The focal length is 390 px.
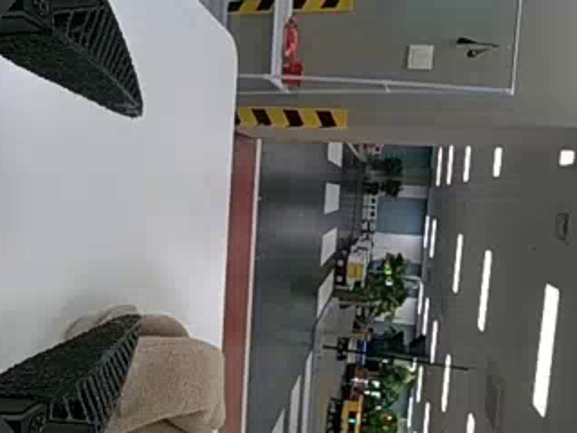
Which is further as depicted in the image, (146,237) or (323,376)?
(323,376)

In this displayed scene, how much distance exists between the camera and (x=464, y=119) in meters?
1.978

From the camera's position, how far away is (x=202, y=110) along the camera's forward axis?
0.523m

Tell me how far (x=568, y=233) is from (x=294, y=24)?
10.311 ft

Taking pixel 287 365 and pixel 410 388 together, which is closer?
pixel 287 365

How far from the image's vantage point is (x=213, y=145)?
1.847ft

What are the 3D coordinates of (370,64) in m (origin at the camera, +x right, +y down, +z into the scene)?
(0.443, -0.821, 2.083)

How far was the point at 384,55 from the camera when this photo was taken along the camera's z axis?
2063 mm

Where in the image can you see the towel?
(172, 383)

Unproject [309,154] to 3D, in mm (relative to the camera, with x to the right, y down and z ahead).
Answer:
(280, -828, 5196)

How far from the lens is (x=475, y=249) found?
6883 mm

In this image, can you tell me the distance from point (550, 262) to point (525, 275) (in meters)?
0.702

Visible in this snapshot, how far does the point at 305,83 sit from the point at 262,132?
1.930 feet

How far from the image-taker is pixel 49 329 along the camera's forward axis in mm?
312

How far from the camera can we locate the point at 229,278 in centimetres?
280.2

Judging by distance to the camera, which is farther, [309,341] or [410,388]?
[410,388]

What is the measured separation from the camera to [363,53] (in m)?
2.091

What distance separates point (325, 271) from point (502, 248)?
124.63 inches
